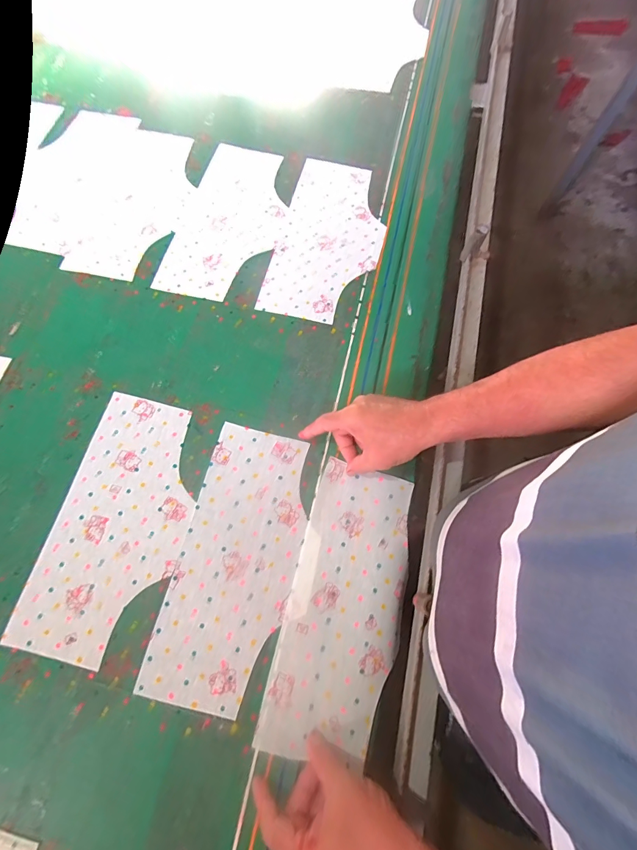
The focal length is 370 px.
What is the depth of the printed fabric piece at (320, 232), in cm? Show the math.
Edge pixels: (353, 168), (305, 320)
Physical size ≈ 26.4 cm
Size in the image = √((353 − 305)² + (320 − 168)²) = 159 px
Distance from the camera = focal length × physical size ÷ size in the image = 370 × 26.4 ÷ 159 = 61.4 cm
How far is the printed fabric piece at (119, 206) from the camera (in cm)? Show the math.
Edge pixels: (169, 135), (105, 278)
Physical size ≈ 27.3 cm
Size in the image = √((169 − 105)² + (278 − 135)²) = 157 px
Distance from the camera = focal length × physical size ÷ size in the image = 370 × 27.3 ÷ 157 = 64.3 cm
